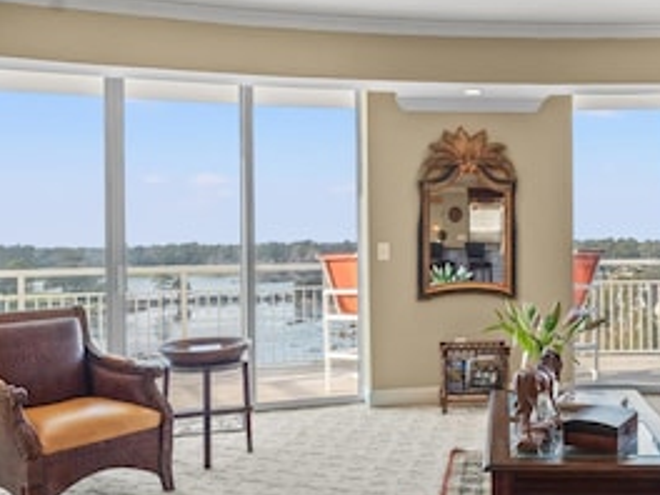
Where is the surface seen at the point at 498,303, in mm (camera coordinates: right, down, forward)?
(1290, 429, 5845)

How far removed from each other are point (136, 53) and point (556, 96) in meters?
2.95

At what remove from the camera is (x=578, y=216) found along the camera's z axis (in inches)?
236

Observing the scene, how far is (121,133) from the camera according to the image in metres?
5.66

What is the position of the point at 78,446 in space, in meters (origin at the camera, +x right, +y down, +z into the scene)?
(-1.09, 0.89, 3.79)

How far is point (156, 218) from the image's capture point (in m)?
5.75

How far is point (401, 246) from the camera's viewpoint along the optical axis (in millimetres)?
5905

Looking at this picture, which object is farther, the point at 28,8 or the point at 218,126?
the point at 218,126

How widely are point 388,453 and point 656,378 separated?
2.68 metres

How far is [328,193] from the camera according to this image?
602cm

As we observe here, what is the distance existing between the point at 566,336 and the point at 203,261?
117 inches

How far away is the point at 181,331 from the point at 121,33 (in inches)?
84.2

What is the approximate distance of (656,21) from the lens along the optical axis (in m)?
5.02

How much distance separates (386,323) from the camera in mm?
5884

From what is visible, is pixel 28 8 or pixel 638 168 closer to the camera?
pixel 28 8

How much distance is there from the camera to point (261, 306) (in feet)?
19.7

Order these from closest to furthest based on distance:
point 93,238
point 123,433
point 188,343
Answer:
point 123,433 → point 188,343 → point 93,238

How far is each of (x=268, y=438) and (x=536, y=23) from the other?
3.25m

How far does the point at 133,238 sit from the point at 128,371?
170cm

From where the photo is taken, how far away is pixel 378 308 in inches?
232

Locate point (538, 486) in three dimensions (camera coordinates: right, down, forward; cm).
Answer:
(70, 80, 255)

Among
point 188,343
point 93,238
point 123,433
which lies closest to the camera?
point 123,433

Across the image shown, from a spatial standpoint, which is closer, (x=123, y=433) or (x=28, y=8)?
(x=123, y=433)
